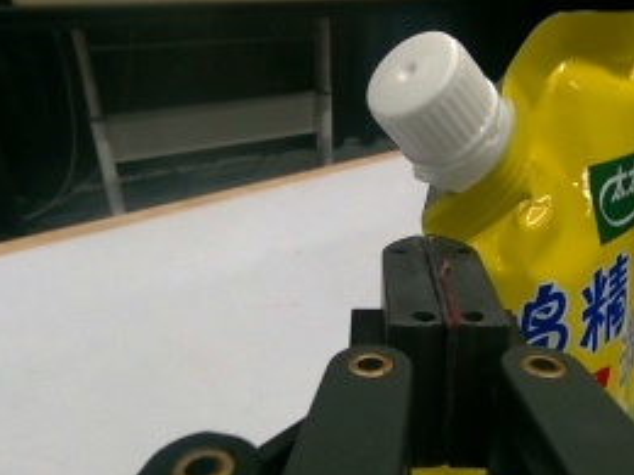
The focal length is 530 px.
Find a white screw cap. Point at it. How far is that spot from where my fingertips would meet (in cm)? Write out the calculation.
Where the fingertips would meet: at (418, 286), depth: about 11.4 cm
White screw cap: at (440, 110), depth: about 10.3 cm
Ahead = object depth - fingertip depth = 10.3 - 11.4 = -1.1 cm
Right of the fingertips: about 0.3 cm
Down from the fingertips: about -3.5 cm
Straight-line distance = sqrt(ahead^2 + right^2 + down^2) = sqrt((-1.1)^2 + 0.3^2 + (-3.5)^2) = 3.7 cm
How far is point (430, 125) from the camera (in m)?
0.106
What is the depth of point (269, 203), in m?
0.511
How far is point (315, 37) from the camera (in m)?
1.785
